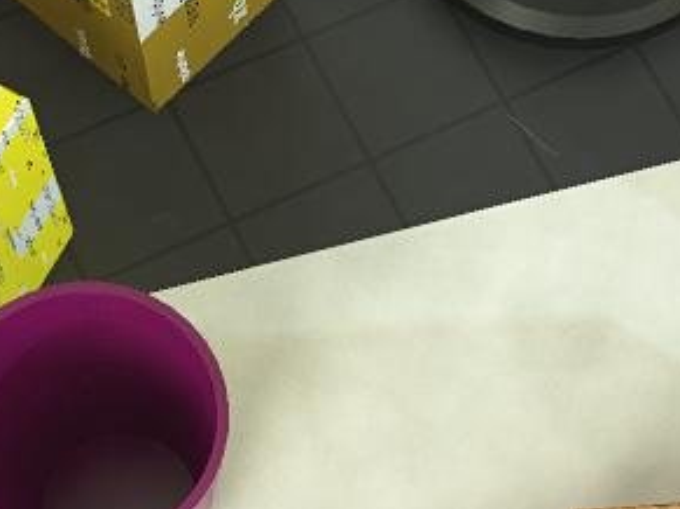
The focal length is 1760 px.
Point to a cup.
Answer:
(85, 433)

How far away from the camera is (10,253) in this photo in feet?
1.703

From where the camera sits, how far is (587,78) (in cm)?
58.8

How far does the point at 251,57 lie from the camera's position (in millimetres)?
589

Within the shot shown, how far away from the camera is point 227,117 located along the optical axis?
58.1 cm

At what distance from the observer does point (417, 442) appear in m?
0.539

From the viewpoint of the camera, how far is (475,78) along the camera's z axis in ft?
1.927
